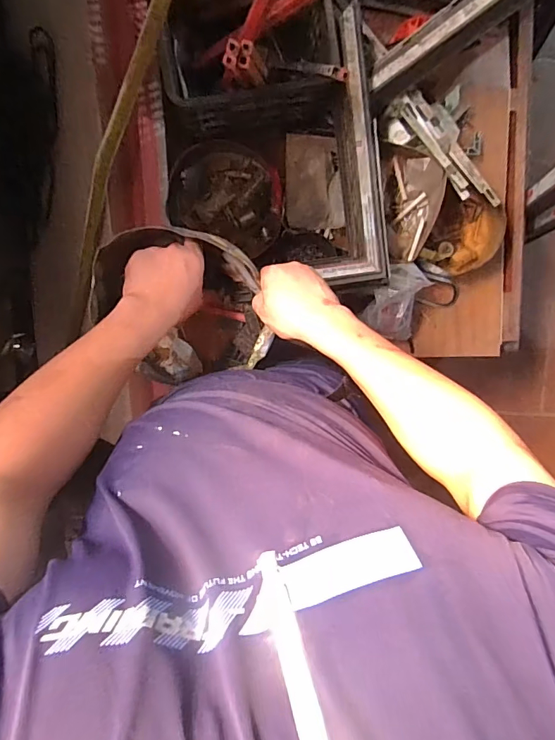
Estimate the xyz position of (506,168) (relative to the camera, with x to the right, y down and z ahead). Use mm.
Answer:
(543, -476, 1007)

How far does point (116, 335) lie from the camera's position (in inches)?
17.38

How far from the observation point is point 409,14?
938 millimetres

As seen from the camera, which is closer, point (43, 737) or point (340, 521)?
point (43, 737)

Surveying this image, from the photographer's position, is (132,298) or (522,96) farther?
(522,96)

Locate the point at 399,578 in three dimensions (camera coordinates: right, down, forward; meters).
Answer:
(0.059, 0.100, 0.205)

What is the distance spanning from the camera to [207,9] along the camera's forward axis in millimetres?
916

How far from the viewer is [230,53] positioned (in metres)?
0.602

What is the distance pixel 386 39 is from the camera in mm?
971

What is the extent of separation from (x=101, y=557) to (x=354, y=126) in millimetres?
813

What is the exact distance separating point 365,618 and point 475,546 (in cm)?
7.5

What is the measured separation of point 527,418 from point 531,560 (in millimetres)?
1502

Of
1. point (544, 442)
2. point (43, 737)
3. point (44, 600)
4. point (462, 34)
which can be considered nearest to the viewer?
point (43, 737)

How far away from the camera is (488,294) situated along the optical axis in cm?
104.9

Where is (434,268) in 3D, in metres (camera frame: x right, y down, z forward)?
(0.357, -0.230, 0.967)

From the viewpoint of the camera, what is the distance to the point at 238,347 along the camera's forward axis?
618 millimetres

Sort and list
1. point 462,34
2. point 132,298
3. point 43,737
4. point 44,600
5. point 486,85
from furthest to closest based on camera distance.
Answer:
1. point 486,85
2. point 462,34
3. point 132,298
4. point 44,600
5. point 43,737

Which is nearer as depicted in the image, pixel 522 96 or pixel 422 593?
pixel 422 593

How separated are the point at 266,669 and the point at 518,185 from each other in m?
1.161

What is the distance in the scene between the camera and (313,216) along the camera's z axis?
946mm

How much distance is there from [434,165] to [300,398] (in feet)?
2.303

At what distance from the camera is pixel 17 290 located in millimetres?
1357

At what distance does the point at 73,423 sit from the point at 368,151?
28.08 inches
